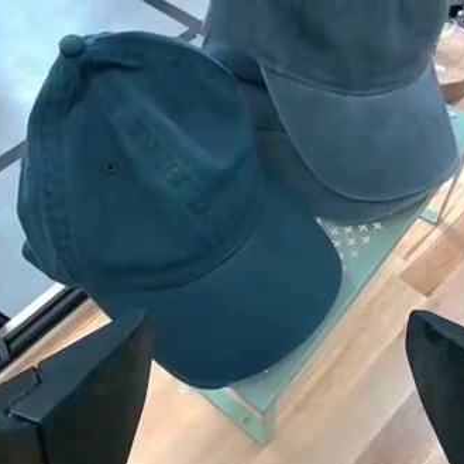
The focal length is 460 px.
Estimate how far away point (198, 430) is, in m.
0.44
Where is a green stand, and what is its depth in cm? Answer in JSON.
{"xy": [364, 241], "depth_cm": 35.2}
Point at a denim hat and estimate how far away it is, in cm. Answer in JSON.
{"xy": [169, 227], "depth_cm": 27.0}
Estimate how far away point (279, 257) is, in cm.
30.5
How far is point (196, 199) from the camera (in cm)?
27.0
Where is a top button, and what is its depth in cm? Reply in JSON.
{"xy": [72, 44], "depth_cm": 26.0}
